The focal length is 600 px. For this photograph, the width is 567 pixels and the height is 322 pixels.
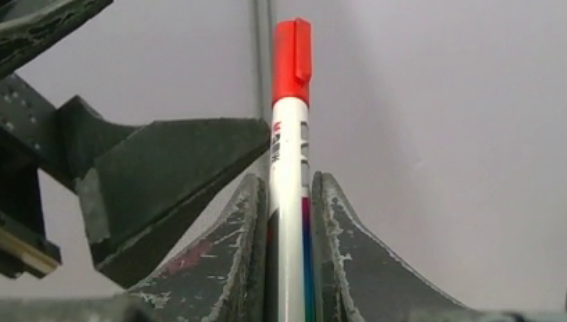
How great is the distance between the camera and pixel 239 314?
0.273 ft

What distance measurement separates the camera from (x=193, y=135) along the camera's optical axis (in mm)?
227

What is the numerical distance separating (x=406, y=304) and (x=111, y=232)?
165 millimetres

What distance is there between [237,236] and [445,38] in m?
0.72

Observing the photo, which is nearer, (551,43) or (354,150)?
(551,43)

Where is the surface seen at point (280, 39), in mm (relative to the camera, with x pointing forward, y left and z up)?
(188, 1, 39)

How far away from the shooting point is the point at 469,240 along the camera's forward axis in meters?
0.81

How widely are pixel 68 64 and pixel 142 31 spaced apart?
113mm

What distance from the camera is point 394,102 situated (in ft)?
2.74

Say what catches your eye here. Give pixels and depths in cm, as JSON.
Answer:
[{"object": "slim white marker", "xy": [291, 225], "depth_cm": 13.1}]

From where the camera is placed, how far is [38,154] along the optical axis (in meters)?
0.24

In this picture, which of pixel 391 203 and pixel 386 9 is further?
pixel 391 203

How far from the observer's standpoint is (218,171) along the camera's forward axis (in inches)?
8.34

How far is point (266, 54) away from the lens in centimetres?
94.3

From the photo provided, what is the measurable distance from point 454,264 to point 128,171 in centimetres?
67.8

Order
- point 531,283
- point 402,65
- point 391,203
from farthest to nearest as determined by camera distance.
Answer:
point 391,203 → point 402,65 → point 531,283

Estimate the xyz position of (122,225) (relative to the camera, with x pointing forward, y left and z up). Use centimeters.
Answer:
(22.0, 5.7, -2.3)

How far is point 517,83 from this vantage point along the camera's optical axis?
0.72 meters
